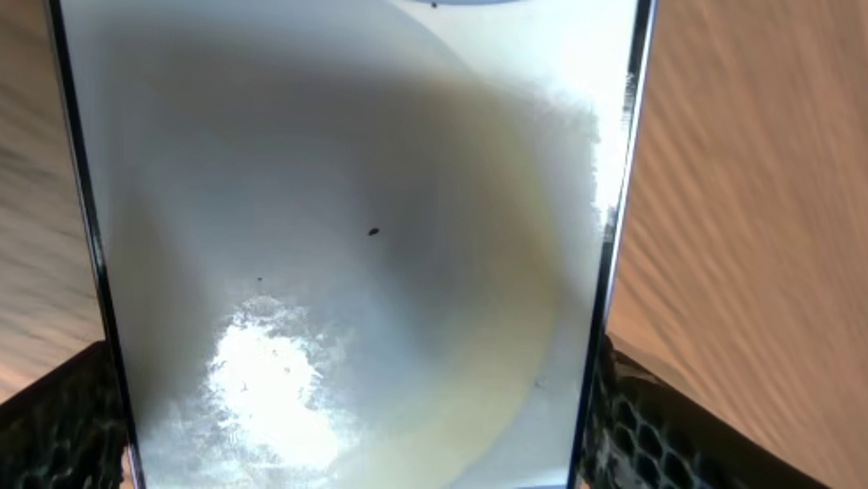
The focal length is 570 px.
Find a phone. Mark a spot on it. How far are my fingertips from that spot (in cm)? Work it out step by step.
Where the fingertips would meet: at (361, 375), depth ≈ 9.5 cm
Phone: at (352, 23), depth ≈ 7.1 cm
Ahead = object depth - fingertip depth = 7.1 - 9.5 = -2.4 cm
Right of the fingertips ≈ -0.1 cm
Down from the fingertips ≈ -5.2 cm
Total distance = sqrt(ahead^2 + right^2 + down^2) = sqrt((-2.4)^2 + (-0.1)^2 + (-5.2)^2) = 5.7 cm
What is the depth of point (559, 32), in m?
0.072
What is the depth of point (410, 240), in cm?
8.0
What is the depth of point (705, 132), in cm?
15.2
